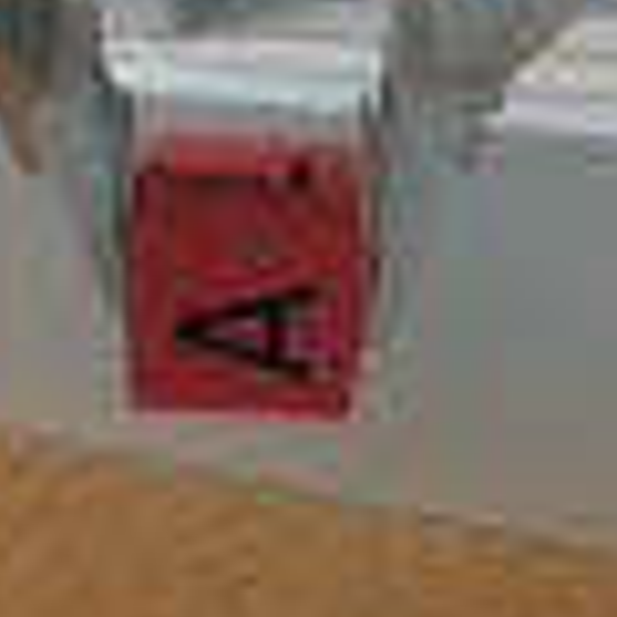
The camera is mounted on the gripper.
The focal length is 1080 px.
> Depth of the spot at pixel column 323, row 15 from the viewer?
0.32 metres, roughly.
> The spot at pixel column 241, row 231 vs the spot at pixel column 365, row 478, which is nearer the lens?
That's the spot at pixel column 241, row 231.
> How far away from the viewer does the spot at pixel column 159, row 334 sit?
0.17 metres from the camera.
